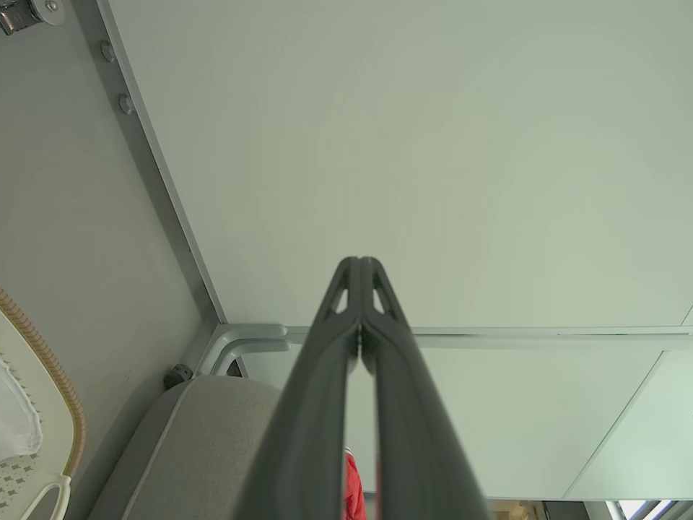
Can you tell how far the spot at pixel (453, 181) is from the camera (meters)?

The depth of the spot at pixel (453, 181) is 0.664 m.

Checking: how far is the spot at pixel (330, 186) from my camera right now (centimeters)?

The camera is separated from the spot at pixel (330, 186) by 69.2 cm.

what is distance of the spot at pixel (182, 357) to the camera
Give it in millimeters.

The depth of the spot at pixel (182, 357) is 886 mm.

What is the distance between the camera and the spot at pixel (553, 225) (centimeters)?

The camera is separated from the spot at pixel (553, 225) by 69.8 cm.

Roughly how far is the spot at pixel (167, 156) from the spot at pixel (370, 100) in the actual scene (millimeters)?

The estimated distance from the spot at pixel (370, 100) to the spot at pixel (167, 156) is 406 mm.

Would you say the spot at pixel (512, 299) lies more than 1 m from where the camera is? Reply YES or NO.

NO

